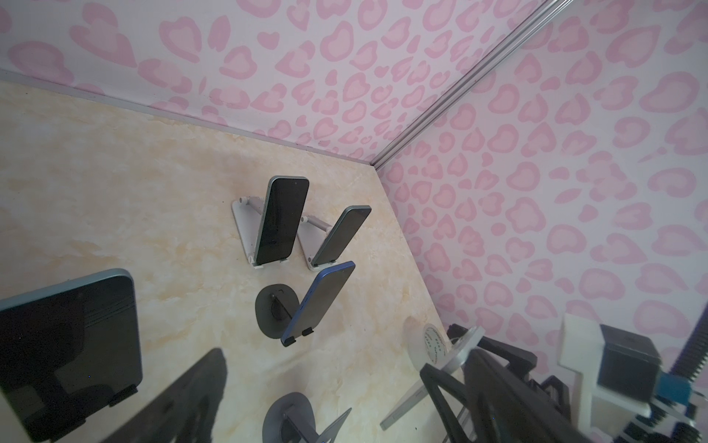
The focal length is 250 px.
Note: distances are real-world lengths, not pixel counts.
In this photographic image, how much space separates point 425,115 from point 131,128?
28.53 inches

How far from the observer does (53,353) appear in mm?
168

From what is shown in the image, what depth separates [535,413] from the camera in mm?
64

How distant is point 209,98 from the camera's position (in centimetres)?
48.1

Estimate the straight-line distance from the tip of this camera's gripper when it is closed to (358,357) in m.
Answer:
0.433

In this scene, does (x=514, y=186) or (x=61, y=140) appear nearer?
(x=61, y=140)

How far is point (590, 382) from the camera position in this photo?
165 mm

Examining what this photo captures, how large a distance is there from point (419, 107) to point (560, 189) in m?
0.413

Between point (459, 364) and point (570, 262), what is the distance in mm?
565

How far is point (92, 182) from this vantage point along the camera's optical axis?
0.329 m

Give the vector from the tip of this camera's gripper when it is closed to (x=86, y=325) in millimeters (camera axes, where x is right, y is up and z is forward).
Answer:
(-184, -19, 80)

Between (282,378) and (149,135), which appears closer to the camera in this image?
(282,378)

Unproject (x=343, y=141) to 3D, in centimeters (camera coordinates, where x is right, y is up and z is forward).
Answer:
(-0.7, 22.6, 76.0)

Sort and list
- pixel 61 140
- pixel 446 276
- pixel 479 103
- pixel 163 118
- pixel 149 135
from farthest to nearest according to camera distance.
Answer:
pixel 446 276 > pixel 479 103 > pixel 163 118 > pixel 149 135 > pixel 61 140

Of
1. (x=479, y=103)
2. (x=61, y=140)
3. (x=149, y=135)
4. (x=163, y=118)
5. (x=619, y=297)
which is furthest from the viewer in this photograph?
(x=479, y=103)

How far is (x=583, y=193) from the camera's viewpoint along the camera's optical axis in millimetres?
557

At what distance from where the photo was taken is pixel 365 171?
0.837m

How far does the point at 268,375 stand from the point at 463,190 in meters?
0.666

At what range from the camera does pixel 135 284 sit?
312 mm

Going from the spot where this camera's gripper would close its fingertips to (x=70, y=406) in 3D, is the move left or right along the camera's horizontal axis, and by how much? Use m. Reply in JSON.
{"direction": "left", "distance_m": 0.222}

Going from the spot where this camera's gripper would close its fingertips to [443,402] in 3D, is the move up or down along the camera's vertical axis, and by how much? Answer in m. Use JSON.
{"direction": "down", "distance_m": 0.097}

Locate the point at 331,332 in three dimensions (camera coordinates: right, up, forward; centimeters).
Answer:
(-2.8, -19.7, 46.6)

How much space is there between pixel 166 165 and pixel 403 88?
56.1cm

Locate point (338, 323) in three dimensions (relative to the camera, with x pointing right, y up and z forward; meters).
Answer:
(-0.015, -0.188, 0.486)

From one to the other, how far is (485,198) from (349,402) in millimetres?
590

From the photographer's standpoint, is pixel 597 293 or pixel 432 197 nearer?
pixel 597 293

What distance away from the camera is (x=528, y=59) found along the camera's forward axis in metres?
0.610
